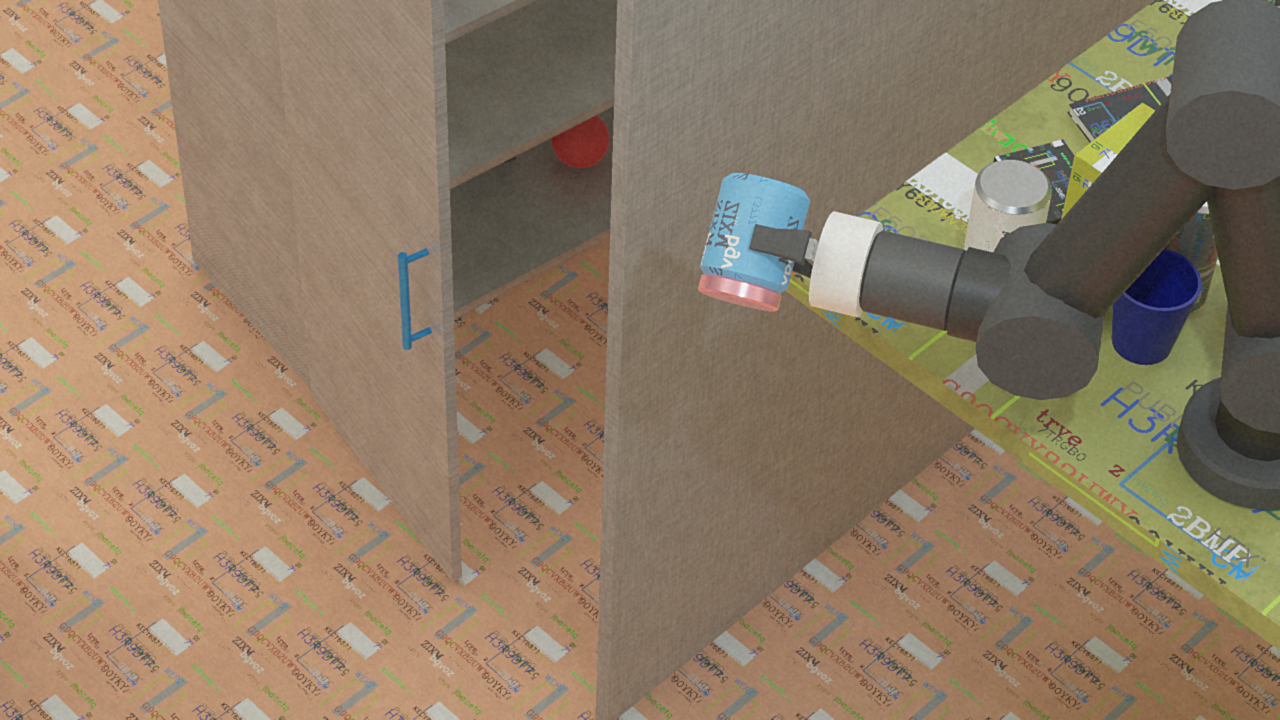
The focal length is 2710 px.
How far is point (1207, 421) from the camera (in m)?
2.264
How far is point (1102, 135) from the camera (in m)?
2.274
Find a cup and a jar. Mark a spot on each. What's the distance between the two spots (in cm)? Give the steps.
Cup: pixel (1155, 309), depth ~ 228.4 cm
Jar: pixel (734, 235), depth ~ 219.4 cm
Difference across the image ~ 36.3 cm
Depth difference = 228.4 - 219.4 = 9.0 cm
Total distance = sqrt(difference across the image**2 + depth difference**2) = sqrt(36.3**2 + 9.0**2) = 37.4 cm
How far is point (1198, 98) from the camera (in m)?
1.948
